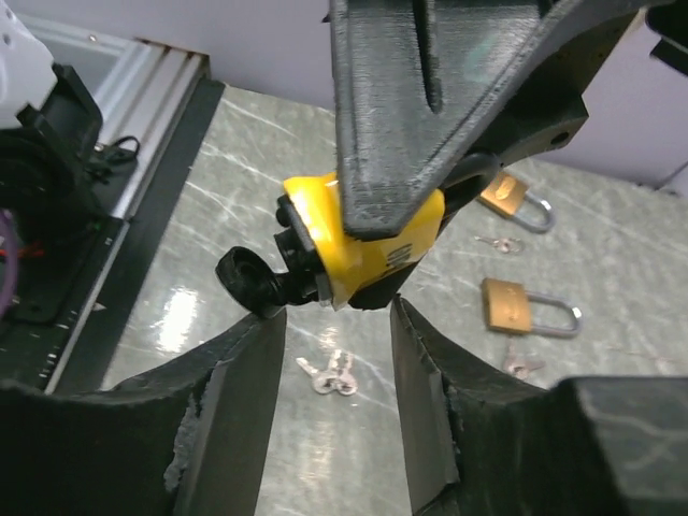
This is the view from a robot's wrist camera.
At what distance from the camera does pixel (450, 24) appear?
Approx. 0.107 meters
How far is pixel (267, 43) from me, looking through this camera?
Approx. 0.540 meters
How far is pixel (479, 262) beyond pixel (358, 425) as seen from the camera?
Approx. 0.125 meters
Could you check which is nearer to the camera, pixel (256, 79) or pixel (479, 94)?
Pixel (479, 94)
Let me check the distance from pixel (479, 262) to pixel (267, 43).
Approx. 0.384 meters
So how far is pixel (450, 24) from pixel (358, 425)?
Approx. 0.324 meters
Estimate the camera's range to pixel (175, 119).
Approx. 0.503 meters
